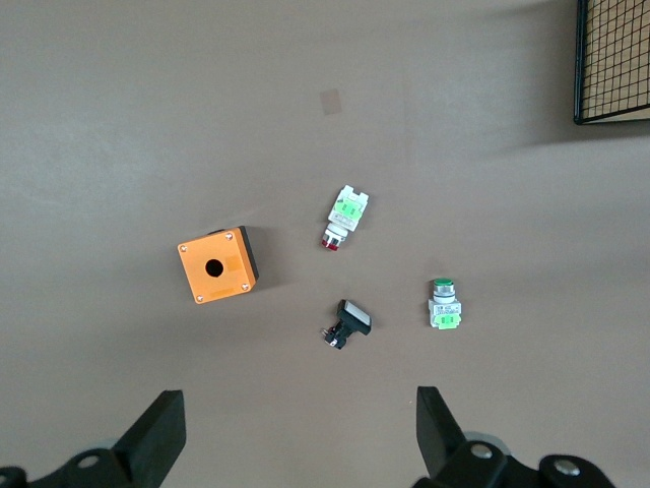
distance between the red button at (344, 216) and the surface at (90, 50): 0.38m
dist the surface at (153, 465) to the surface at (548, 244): 0.55m
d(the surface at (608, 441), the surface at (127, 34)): 0.88m
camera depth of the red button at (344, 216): 0.50m
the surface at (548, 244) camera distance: 0.53m
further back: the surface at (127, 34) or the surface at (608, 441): the surface at (608, 441)
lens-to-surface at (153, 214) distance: 0.52m
